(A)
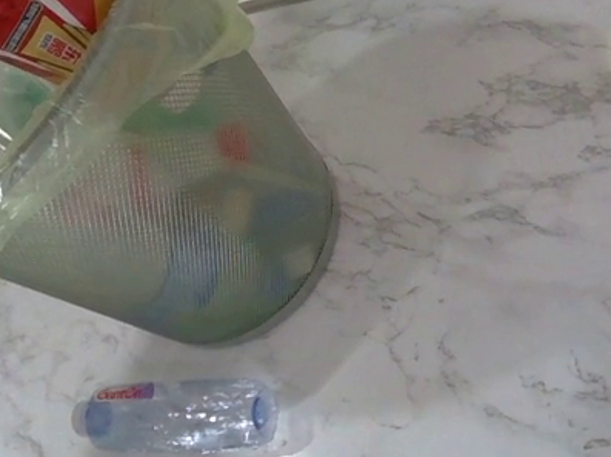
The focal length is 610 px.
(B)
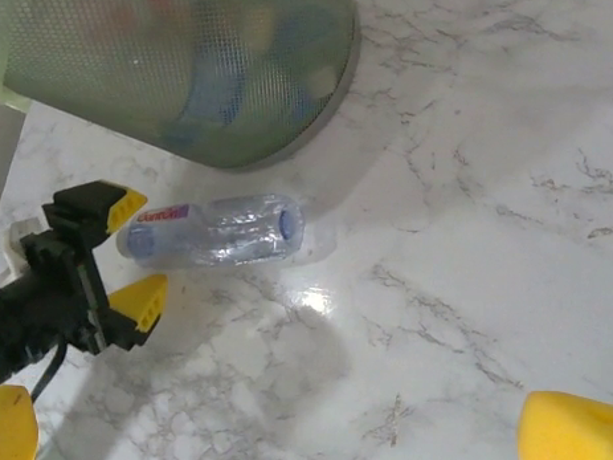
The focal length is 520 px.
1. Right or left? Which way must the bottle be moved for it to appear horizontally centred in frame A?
right
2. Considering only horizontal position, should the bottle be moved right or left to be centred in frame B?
right
